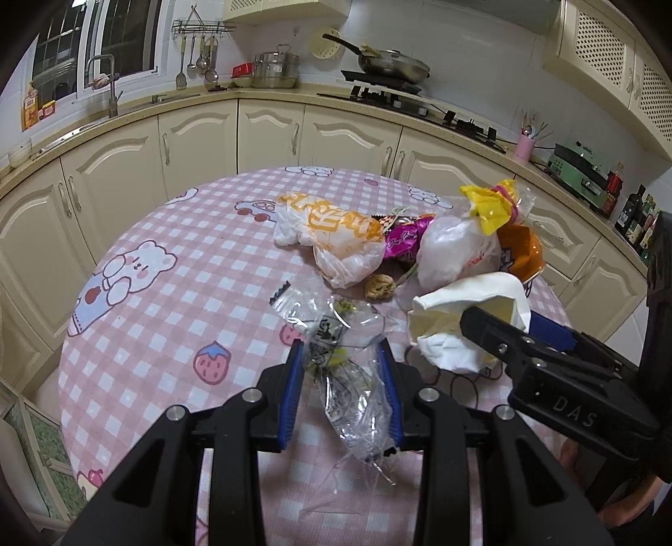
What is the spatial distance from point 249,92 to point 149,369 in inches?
48.73

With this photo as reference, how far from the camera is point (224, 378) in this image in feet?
0.473

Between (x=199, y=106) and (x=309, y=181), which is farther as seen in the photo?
(x=199, y=106)

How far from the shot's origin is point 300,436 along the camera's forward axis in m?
0.128

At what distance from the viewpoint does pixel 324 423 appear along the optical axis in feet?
0.445

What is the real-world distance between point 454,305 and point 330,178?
307 mm

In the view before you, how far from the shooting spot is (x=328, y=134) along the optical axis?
881mm

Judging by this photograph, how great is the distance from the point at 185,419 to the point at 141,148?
107.6cm

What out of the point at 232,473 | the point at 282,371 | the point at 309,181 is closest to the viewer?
the point at 232,473

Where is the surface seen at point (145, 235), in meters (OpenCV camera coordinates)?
(-0.216, -0.051, 0.227)

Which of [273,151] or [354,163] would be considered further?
[273,151]

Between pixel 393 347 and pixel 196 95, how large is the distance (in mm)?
1324

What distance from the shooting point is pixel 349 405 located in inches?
4.21

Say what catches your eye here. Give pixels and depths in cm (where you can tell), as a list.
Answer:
- magenta foil wrapper (402, 243): 22.6 cm
- round tabletop (167, 234): 23.4 cm
- crumpled clear plastic wrapper (348, 378)

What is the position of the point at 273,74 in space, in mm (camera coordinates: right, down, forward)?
(-368, -1163, 1079)

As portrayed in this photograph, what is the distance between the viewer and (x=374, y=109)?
74.2cm

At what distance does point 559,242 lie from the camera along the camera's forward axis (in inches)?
25.51

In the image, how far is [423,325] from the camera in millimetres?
161
